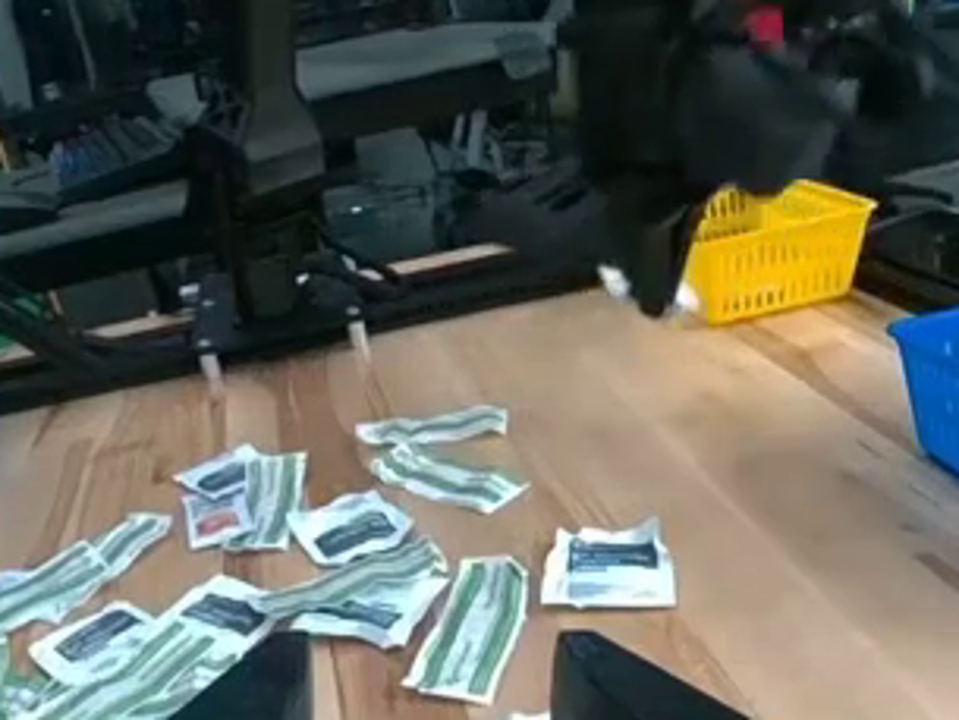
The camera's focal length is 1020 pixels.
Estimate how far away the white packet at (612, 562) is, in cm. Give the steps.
Actual size ≈ 4.8 cm
Edges: (548, 562), (671, 562)
Apparent size = 671 − 548 = 123 px
Depth = focal length × actual size / apparent size = 1020 × 4.8 / 123 = 39.8 cm
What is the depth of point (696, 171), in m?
0.420
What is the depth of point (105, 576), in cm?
48.4
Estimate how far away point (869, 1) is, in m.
0.351
